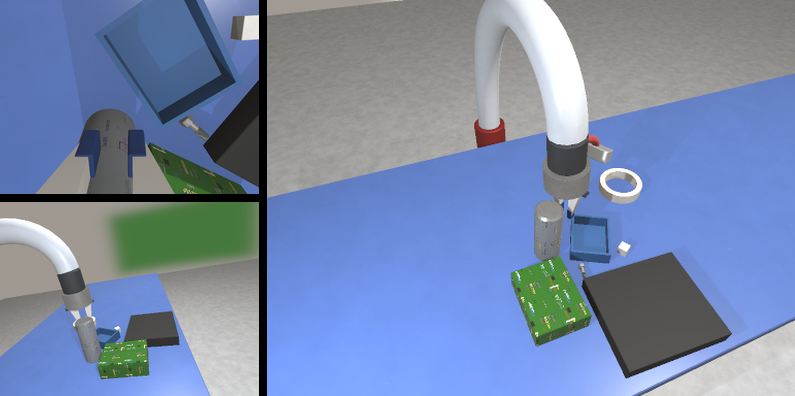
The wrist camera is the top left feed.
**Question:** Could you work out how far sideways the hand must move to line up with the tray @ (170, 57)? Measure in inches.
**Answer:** 1.8 in right or so.

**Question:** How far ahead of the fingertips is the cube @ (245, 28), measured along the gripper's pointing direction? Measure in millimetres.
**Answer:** About 77 mm along the axis.

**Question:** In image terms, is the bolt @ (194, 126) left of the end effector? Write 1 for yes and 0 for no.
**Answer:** 0

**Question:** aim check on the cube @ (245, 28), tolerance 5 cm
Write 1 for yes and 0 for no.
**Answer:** 0

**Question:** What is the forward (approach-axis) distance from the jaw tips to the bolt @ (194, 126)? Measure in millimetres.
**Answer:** About 81 mm.

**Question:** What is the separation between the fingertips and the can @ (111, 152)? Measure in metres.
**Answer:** The gap is 0.023 m.

